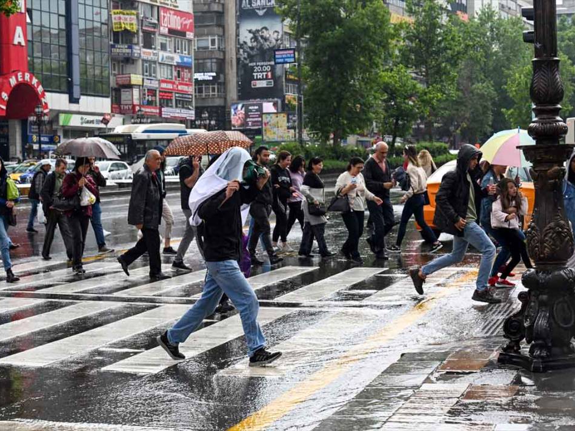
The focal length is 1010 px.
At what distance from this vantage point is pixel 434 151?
70.1m

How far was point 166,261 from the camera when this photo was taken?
16.1 metres

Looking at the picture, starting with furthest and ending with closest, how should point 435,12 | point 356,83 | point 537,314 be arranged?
point 435,12, point 356,83, point 537,314

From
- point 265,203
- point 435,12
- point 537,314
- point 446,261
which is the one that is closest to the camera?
point 537,314

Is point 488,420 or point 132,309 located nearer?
point 488,420

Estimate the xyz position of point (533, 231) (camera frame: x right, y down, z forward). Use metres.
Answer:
(1.80, 0.12, 7.37)

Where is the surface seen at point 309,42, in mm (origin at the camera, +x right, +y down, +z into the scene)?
(1202, -9272, 54091)

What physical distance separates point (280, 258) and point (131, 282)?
2.93 m

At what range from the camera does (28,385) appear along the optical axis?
765 centimetres

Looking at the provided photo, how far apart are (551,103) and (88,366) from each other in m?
4.22

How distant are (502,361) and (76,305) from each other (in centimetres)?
576

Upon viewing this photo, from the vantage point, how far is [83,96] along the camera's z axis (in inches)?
3072

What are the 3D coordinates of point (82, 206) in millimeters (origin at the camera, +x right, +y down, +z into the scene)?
(-3100, -133, 15241)

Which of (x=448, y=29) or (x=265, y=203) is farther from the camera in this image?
(x=448, y=29)

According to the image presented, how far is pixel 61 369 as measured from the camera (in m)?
8.19

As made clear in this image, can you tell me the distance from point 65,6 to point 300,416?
237ft

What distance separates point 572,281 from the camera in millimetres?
7172

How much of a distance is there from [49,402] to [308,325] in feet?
11.2

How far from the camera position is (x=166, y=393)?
726 cm

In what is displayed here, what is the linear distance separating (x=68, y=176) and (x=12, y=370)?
7366 mm

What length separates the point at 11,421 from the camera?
660 centimetres

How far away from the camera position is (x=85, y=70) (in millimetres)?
78346

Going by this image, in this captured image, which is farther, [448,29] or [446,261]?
[448,29]
